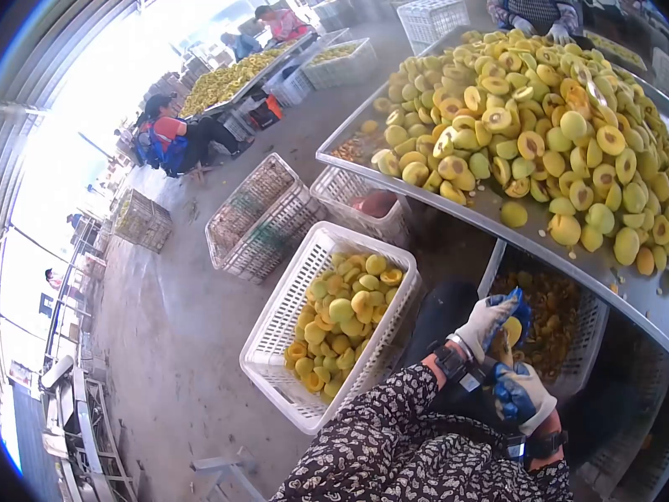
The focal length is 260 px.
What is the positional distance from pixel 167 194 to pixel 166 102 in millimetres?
1551

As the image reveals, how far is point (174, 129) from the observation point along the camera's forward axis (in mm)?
1482

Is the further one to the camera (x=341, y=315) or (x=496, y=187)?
(x=341, y=315)

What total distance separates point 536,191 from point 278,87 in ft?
6.824

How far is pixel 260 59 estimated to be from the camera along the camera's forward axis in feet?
5.419

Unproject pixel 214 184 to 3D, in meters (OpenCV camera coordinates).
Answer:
(-1.027, -0.570, 1.982)

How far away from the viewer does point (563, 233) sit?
0.349 metres

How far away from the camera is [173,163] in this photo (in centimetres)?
167.3

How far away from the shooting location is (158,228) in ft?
6.511

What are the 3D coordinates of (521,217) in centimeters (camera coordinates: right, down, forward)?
(37.7, -7.1, 41.9)

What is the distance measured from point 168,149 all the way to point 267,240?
129.7 cm

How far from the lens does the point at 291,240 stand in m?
1.201

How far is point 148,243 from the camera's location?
6.459 feet

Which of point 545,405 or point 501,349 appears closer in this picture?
point 545,405

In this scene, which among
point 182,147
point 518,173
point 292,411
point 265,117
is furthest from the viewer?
point 265,117

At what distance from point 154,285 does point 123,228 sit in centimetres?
60.2

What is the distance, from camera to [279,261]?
124.3cm

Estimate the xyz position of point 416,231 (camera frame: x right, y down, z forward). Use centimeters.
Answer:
(28.8, -7.0, 87.2)

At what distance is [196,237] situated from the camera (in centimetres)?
189.5

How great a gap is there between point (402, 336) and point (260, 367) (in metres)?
0.472

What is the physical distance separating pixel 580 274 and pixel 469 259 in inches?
24.22

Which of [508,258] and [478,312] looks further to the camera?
[508,258]

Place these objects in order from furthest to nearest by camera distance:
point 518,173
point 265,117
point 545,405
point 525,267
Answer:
1. point 265,117
2. point 525,267
3. point 518,173
4. point 545,405
